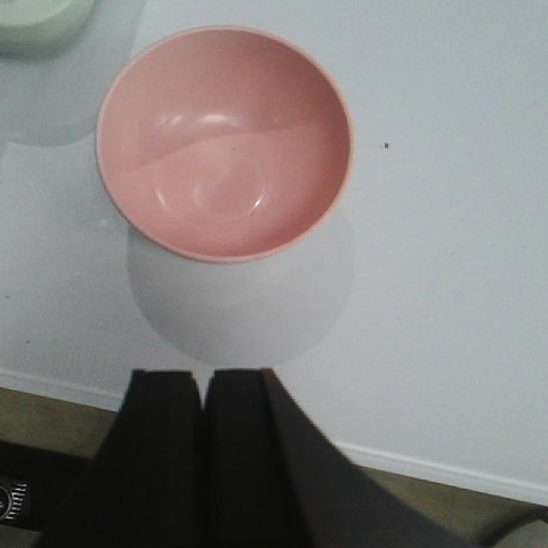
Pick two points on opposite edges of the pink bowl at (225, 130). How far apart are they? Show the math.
Physical size ≈ 13.3 cm
Edges: (97, 144), (351, 144)
Size in pixels = 351 - 97 = 254 px
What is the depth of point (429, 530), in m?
0.07
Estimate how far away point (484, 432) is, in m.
0.31
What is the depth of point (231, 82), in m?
0.35
